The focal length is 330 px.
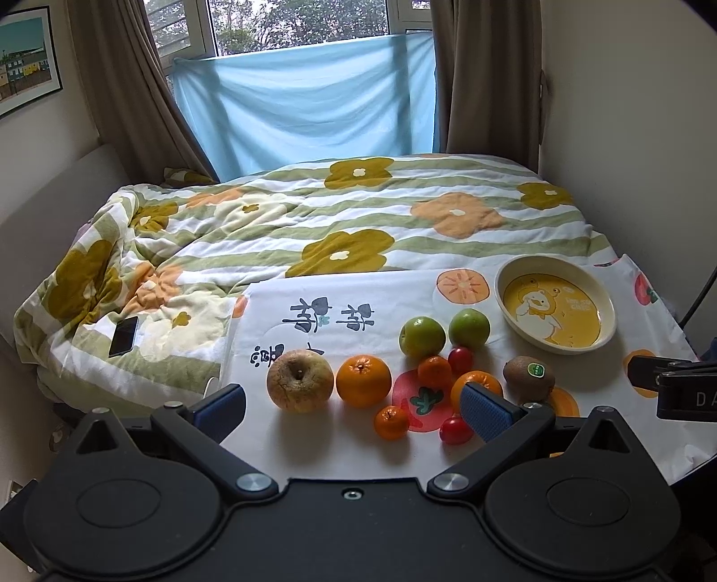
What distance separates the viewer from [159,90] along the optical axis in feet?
3.739

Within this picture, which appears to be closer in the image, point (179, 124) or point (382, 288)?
point (382, 288)

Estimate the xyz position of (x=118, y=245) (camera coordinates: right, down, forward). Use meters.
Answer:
(-0.755, -0.200, 0.853)

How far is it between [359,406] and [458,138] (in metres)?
1.435

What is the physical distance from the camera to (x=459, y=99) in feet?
4.003

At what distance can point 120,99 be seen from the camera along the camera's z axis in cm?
108.3

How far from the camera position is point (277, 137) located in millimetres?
1476

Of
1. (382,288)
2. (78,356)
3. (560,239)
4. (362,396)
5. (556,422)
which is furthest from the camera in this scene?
(560,239)

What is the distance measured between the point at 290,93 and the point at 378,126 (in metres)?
0.463

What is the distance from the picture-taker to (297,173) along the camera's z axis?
50.24 inches

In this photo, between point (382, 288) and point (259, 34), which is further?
point (259, 34)

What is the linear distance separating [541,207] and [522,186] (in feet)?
0.547

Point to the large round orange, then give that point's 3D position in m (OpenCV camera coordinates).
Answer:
[364, 381], at (0.009, 0.076, 0.342)

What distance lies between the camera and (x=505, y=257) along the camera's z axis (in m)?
0.809

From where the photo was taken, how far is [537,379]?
327 mm

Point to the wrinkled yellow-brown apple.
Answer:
[300, 381]

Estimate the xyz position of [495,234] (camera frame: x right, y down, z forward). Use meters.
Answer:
(0.399, -0.209, 0.883)

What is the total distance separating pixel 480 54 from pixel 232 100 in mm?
1169

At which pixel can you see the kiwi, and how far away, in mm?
(529,378), 330 mm

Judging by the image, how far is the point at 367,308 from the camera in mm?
478
